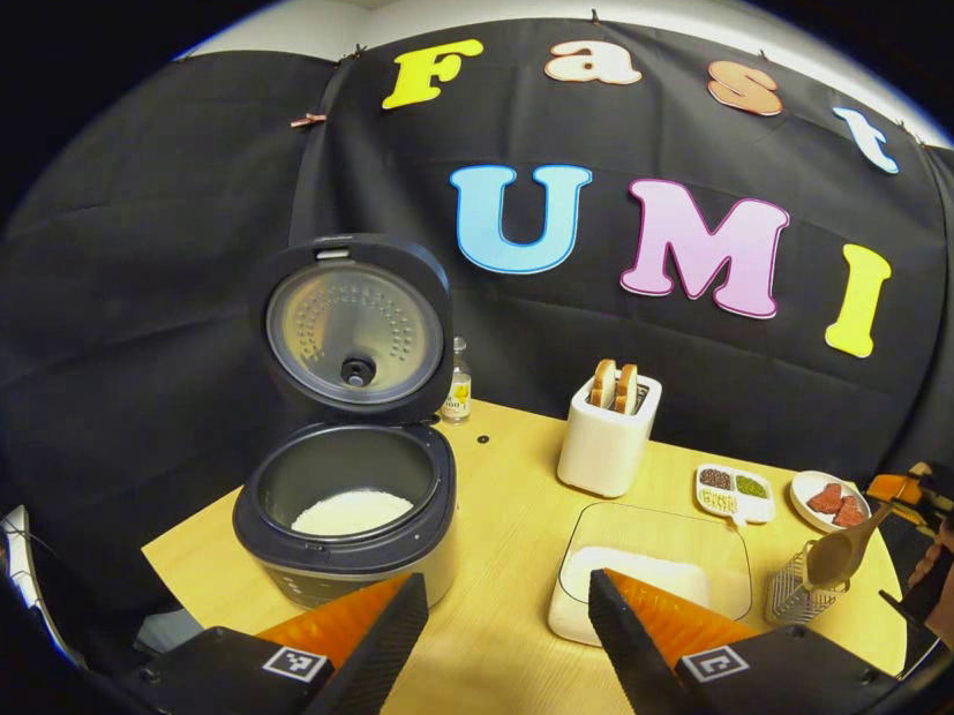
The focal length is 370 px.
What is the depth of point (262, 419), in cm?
92.5
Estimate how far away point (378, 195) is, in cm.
78.7
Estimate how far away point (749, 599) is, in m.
0.354
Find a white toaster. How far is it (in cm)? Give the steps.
Pixel: (609, 436)
Endpoints: (568, 420), (647, 442)
Size in the image = sqrt((647 - 568)**2 + (442 - 420)**2) = 82 px
Real size ~ 12.9 cm
Depth = focal length * real size / size in the image = 370 * 12.9 / 82 = 58.2 cm
